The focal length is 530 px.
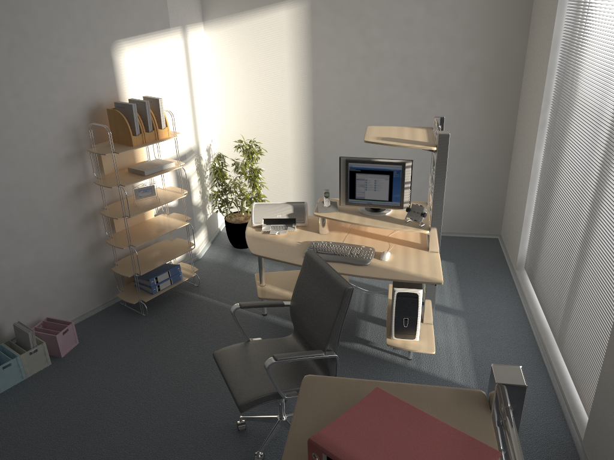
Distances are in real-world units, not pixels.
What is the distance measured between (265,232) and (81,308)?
166cm

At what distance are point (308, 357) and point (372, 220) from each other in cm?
143

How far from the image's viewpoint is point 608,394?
2680 mm

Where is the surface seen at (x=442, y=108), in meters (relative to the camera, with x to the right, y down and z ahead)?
(1.30, -1.17, 5.08)

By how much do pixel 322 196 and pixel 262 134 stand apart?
91 cm

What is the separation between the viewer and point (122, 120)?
3.89m

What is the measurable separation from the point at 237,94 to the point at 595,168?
3.41m

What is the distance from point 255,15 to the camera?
16.4ft

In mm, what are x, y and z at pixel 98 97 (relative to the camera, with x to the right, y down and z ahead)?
(-1577, -1002, 4012)

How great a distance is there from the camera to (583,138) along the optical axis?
3389 mm

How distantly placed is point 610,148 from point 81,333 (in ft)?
12.7

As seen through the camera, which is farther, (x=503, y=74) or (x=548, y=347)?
(x=503, y=74)

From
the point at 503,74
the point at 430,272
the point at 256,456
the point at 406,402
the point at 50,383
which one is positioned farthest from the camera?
the point at 503,74

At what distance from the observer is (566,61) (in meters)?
3.83

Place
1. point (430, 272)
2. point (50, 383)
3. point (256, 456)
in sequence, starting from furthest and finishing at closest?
point (50, 383) → point (430, 272) → point (256, 456)

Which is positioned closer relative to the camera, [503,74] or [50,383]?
[50,383]

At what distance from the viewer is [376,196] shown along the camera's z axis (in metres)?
3.84

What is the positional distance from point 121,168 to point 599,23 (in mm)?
3611

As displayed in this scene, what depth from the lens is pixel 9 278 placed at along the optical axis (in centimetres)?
378

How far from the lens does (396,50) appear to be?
4.93 m

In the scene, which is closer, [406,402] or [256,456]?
[406,402]

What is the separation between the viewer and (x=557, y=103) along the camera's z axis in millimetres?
4019

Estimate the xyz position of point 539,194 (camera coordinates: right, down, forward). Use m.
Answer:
(1.91, -0.29, 4.36)
